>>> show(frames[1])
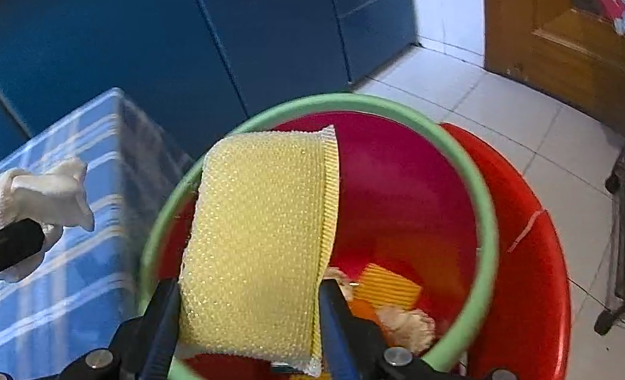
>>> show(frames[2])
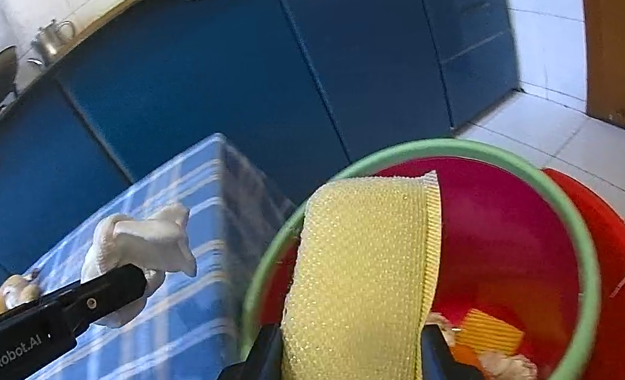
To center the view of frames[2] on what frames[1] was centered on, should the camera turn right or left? right
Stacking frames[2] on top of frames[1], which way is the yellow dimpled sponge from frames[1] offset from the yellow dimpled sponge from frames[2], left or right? left
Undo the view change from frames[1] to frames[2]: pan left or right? right
